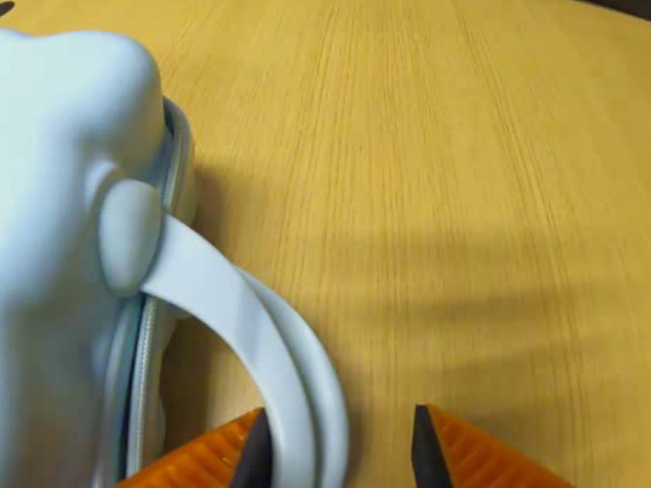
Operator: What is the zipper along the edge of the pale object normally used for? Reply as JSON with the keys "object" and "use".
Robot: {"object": "zipper", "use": "opening and closing the case"}
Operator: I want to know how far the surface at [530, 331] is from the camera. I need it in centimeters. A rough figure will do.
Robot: 22
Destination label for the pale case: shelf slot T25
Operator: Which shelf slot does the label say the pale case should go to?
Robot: Slot T25
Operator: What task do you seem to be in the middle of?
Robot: Grasping the case's handle
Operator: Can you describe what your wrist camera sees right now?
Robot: A pale blue-white zippered case sits on the left side of a yellowish wood-grain surface, with a curved strap handle sticking out from its side. My two gripper fingers, orange with dark tips, are at the bottom of the view, on either side of the handle. The rest of the surface is mostly bare, with some soft shadows on it.
